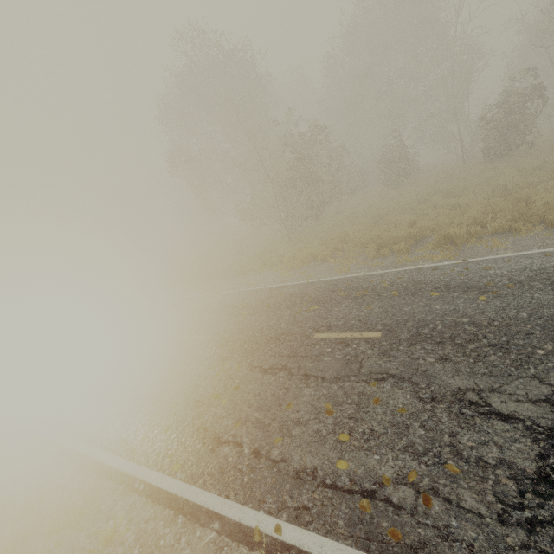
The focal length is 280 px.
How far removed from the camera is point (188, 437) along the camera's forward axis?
4969 millimetres

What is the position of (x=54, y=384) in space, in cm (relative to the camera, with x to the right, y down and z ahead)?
(-718, 349, 896)

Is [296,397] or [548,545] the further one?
[296,397]

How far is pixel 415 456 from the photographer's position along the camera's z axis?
11.2 feet

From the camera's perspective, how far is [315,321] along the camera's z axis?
7102 mm

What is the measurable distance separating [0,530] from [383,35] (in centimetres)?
3393

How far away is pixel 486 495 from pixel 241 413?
357cm

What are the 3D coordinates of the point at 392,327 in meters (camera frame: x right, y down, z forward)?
(2.42, 1.06, 5.81)

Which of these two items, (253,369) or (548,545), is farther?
(253,369)

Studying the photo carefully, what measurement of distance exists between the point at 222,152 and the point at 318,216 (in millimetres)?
10199

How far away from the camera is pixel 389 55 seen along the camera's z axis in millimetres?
25438

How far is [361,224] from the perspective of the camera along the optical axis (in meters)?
14.6

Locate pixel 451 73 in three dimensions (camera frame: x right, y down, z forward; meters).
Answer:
(12.36, -14.44, 19.62)

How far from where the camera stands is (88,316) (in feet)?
54.8

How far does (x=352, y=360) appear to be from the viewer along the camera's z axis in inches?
208

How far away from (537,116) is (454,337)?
68.0 ft

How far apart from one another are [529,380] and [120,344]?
37.0ft

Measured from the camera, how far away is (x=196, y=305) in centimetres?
1166

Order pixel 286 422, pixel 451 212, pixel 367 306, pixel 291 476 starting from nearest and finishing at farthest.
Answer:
pixel 291 476 < pixel 286 422 < pixel 367 306 < pixel 451 212

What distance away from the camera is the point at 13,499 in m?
5.24

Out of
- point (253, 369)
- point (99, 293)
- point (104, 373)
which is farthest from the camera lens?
point (99, 293)

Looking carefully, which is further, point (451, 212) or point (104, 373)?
point (451, 212)
